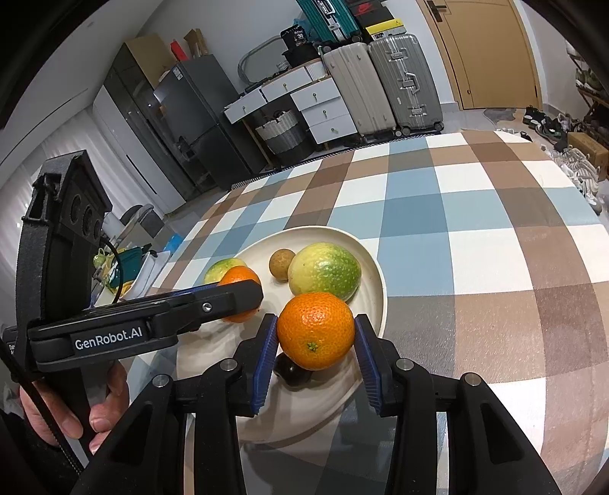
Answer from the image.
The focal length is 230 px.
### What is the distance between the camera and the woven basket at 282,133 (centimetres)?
I'd say 166.1 centimetres.

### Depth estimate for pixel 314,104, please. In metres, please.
Roughly 1.420 metres from the viewpoint.

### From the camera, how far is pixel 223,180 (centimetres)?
Its depth is about 220.5 centimetres.

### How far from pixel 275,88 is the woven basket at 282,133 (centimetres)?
Roughly 39.3 centimetres in a straight line.

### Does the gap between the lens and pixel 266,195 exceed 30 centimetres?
yes

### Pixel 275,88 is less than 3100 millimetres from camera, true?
yes

